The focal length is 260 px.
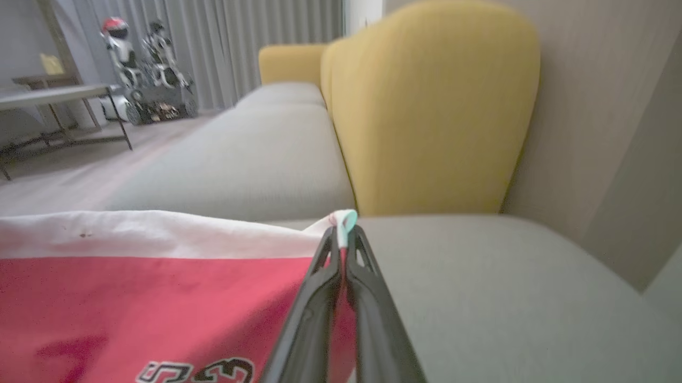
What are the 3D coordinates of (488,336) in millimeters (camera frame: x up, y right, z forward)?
(-128, 130, 220)

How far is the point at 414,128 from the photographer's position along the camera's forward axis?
0.470 metres

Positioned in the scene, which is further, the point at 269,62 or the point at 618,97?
the point at 269,62

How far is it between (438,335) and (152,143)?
2589 mm

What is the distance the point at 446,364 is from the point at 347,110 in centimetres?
65.3

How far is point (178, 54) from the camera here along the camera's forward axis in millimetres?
3213

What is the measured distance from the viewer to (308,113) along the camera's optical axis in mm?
1236

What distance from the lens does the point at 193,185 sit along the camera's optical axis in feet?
1.903

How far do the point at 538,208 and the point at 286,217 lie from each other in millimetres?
498

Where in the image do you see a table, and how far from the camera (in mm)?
(51, 100), 1555 mm

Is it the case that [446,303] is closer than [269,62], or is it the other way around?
[446,303]

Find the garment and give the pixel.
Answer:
(159, 298)

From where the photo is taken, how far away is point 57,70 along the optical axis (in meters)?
2.267

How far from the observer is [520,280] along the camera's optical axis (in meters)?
0.284

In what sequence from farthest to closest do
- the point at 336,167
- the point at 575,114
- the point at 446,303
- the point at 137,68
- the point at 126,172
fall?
1. the point at 137,68
2. the point at 126,172
3. the point at 336,167
4. the point at 575,114
5. the point at 446,303

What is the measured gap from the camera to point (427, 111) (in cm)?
45.7

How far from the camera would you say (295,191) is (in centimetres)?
58.0

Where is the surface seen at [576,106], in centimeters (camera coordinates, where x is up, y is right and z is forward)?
(13.7, 37.5, 41.8)

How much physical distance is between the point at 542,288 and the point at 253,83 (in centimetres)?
376.7
